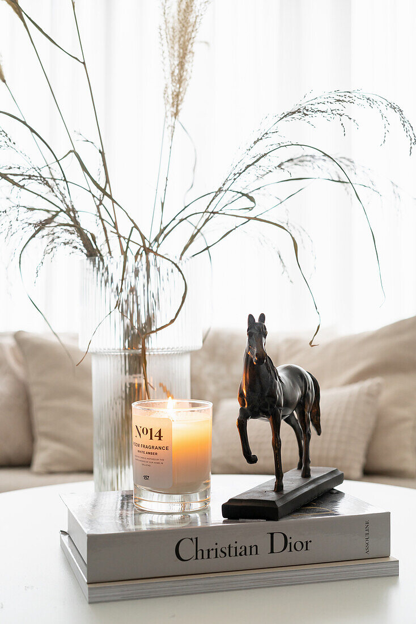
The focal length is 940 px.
Range to the stack of book at (220, 547) (centimeters)? A rough figure will do. Number only.
Answer: 100
Grasp planning: width of the ribbed glass vase at (123, 344) (centimeters)? A rough figure will do. Number only.
Answer: 16
How wide do my fingers need to spread to hold the glass candle jar at (172, 454) (centimeters)? A rough figure will do. Number only.
Answer: 9
